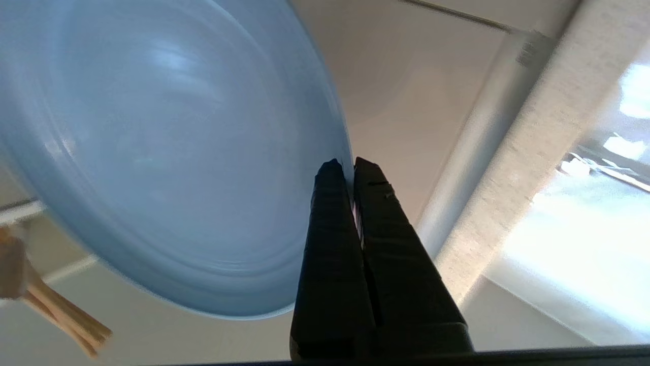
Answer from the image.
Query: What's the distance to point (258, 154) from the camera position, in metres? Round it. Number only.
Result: 0.17
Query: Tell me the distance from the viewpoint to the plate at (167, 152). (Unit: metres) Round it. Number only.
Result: 0.20
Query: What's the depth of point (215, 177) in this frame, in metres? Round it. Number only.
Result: 0.19
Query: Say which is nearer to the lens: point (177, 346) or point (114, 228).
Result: point (114, 228)
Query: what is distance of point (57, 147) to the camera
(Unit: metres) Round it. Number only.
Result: 0.19
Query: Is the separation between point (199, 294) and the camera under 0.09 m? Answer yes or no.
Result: No
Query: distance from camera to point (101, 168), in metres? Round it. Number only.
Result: 0.20
